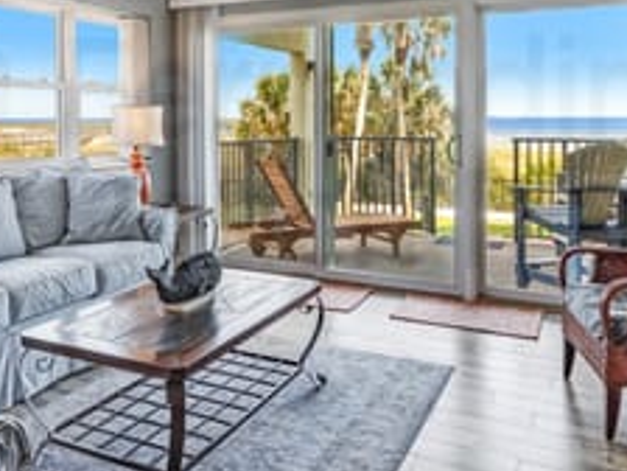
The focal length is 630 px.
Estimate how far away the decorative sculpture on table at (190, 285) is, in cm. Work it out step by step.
Edges: (153, 289), (222, 266)
Physical span: about 29.5 cm
Apparent span = sqrt((222 - 153)^2 + (289 - 266)^2) = 73 px
Depth = focal length * physical span / apparent span = 630 * 29.5 / 73 = 254.6 cm
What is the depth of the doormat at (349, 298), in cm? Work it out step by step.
Edges: (320, 293), (368, 298)
Physical span: about 34.5 cm
Apparent span = sqrt((368 - 320)^2 + (298 - 293)^2) = 48 px
Depth = focal length * physical span / apparent span = 630 * 34.5 / 48 = 452.8 cm
